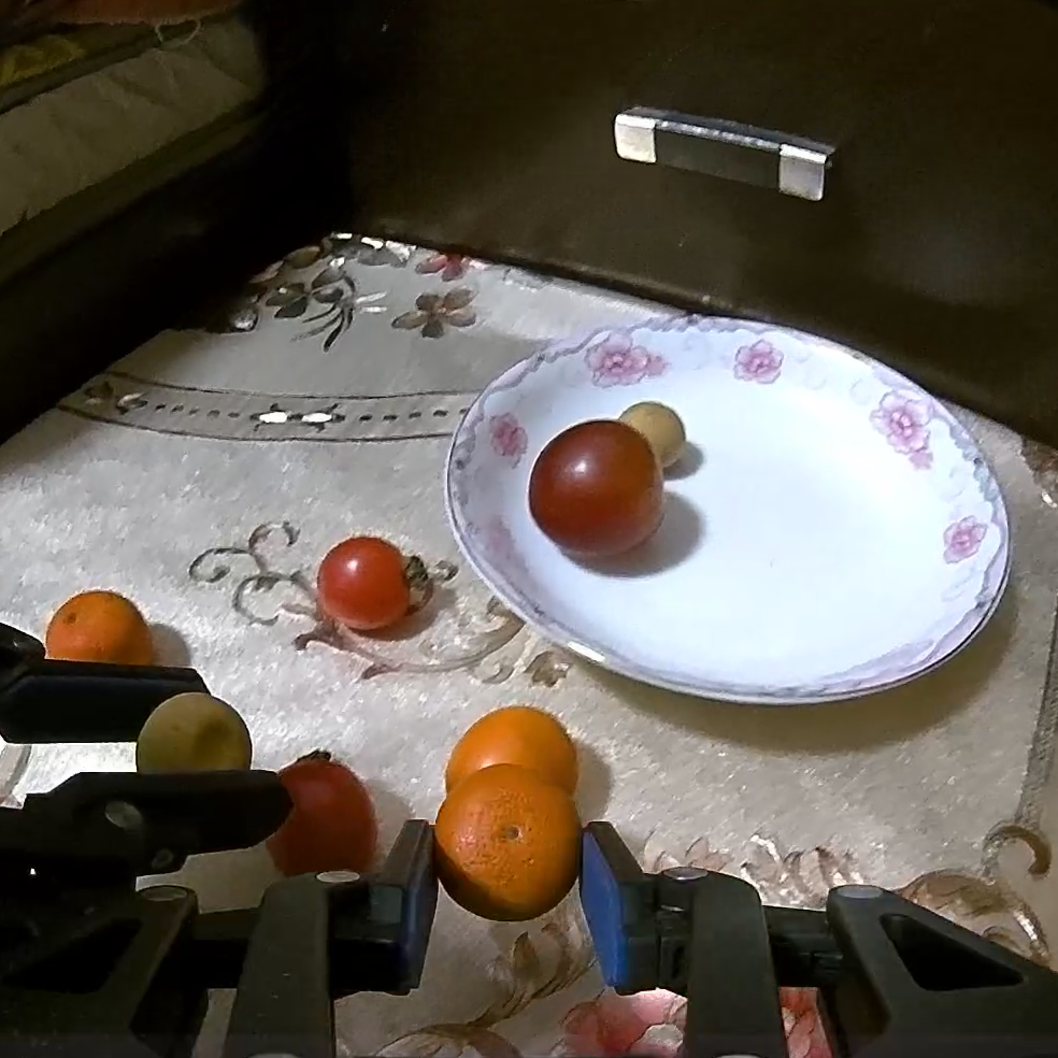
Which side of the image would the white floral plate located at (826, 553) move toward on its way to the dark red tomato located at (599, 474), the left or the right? Left.
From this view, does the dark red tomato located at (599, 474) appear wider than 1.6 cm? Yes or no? Yes.
